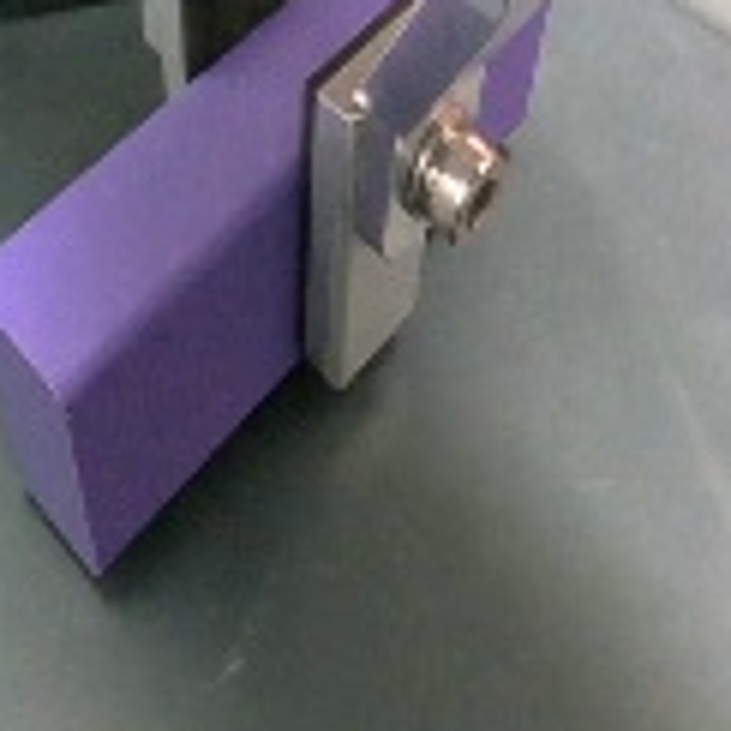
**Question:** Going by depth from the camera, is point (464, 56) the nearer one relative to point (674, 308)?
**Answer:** yes

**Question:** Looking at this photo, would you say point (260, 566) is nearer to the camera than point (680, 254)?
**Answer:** yes

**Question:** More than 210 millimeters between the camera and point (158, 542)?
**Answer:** no

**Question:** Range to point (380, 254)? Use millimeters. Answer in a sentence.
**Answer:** Point (380, 254) sits 143 millimeters from the camera.

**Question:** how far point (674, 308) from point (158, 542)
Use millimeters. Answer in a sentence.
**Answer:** The 3D distance between point (674, 308) and point (158, 542) comes to 91 millimeters.

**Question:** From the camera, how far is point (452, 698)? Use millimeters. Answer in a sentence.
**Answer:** The distance between the lens and point (452, 698) is 128 millimeters.

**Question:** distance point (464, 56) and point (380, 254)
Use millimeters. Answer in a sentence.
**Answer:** A straight line from point (464, 56) to point (380, 254) would be 32 millimeters long.

